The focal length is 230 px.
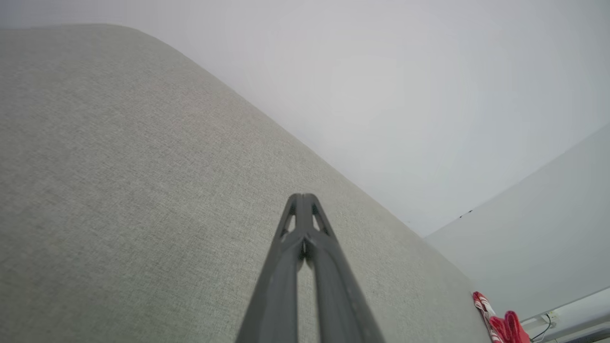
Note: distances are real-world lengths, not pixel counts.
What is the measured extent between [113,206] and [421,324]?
35.3 centimetres

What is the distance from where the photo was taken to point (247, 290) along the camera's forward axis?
18.7cm

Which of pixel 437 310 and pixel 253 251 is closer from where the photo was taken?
pixel 253 251

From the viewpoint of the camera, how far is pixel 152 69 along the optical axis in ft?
1.005

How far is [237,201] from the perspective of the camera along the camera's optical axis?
235 millimetres

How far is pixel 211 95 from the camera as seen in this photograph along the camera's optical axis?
1.149 feet

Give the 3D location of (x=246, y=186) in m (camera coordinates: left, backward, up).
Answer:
(0.062, -0.256, -0.025)

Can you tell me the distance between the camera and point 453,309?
13.93 inches

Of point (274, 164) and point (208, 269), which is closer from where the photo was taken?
point (208, 269)

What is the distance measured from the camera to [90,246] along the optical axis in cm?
14.1

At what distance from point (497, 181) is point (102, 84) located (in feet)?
3.024

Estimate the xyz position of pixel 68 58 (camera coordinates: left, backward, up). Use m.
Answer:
(0.242, -0.229, 0.110)

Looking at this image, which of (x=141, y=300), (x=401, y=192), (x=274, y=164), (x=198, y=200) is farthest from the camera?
(x=401, y=192)

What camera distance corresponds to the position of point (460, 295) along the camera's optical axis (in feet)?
1.319

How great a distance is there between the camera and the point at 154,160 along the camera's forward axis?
0.209 metres

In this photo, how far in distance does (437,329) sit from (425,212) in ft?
1.769

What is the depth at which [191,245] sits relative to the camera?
0.181 meters

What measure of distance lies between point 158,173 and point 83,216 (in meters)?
0.064

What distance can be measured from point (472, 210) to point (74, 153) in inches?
38.07

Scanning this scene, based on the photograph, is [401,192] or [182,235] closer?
[182,235]

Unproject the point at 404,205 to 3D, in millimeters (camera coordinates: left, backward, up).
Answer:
(-340, -764, -138)

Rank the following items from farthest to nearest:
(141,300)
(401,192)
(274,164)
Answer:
(401,192), (274,164), (141,300)

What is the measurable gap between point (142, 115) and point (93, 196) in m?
0.109
